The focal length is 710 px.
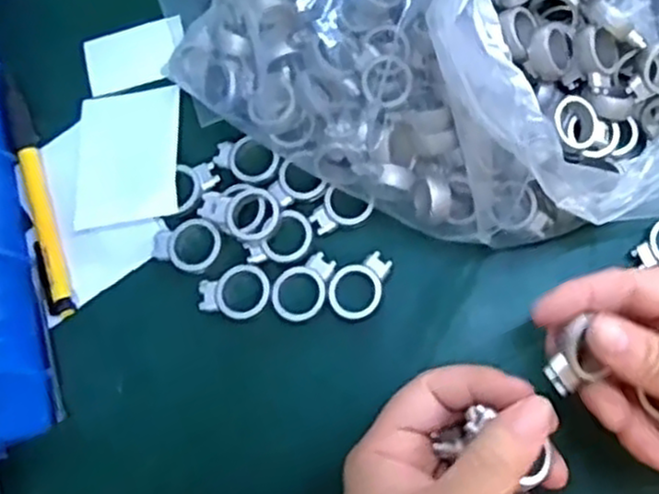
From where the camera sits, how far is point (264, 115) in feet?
1.171

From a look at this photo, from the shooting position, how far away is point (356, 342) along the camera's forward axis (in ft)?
1.181

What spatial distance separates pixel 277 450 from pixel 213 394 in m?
0.040

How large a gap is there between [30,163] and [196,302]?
118 mm

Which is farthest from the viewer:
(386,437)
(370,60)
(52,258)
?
(52,258)

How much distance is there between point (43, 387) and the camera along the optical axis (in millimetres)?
377

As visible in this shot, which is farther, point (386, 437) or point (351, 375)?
point (351, 375)

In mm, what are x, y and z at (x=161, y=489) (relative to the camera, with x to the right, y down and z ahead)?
(-72, 107, 369)

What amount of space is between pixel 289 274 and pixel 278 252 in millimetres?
12

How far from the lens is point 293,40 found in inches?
14.01

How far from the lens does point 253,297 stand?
1.206 feet

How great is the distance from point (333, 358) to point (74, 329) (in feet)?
0.416

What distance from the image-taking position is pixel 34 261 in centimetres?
39.2

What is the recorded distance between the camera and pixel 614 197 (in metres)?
0.313

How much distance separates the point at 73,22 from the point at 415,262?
23.6 cm

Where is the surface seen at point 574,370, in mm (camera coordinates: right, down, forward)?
(97, 48, 279)

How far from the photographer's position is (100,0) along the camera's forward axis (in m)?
0.420

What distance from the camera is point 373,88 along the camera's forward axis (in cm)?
34.8

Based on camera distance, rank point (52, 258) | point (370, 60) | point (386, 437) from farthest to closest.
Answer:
point (52, 258), point (370, 60), point (386, 437)

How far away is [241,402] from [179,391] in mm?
30

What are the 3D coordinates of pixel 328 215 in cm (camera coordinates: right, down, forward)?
(0.1, -1.7, 36.7)

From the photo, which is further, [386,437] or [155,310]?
[155,310]

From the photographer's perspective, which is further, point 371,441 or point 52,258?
point 52,258
